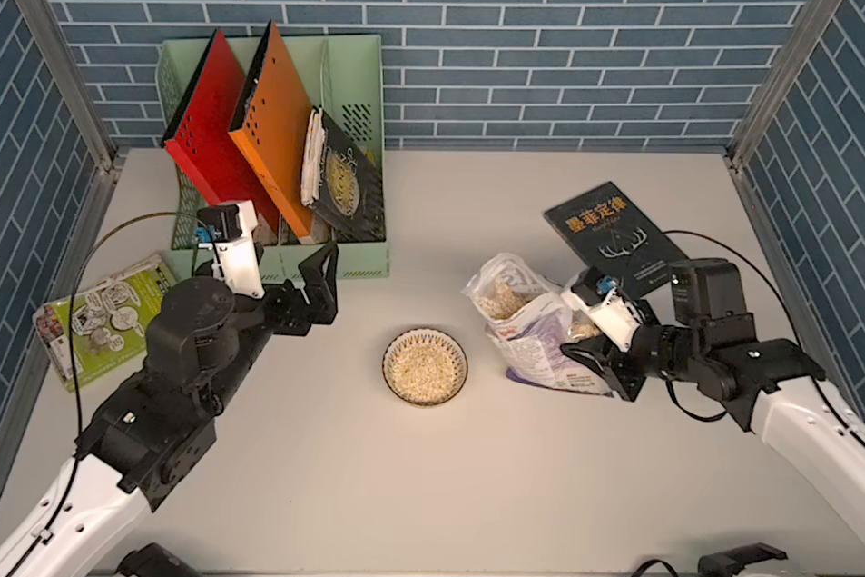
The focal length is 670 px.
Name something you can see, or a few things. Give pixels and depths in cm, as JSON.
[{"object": "black Sixpence book", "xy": [351, 203], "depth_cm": 101.3}, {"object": "orange perforated divider", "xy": [274, 100], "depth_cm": 90.2}]
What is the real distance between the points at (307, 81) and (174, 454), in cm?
67.4
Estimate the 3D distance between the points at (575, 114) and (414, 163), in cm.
30.4
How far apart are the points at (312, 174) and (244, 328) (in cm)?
35.2
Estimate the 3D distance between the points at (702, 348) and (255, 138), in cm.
56.8
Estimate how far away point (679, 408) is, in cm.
72.4
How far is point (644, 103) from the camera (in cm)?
118.8
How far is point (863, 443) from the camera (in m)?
0.51
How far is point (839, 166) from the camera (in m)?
1.01
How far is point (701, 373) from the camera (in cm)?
62.4
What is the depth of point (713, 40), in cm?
108.8
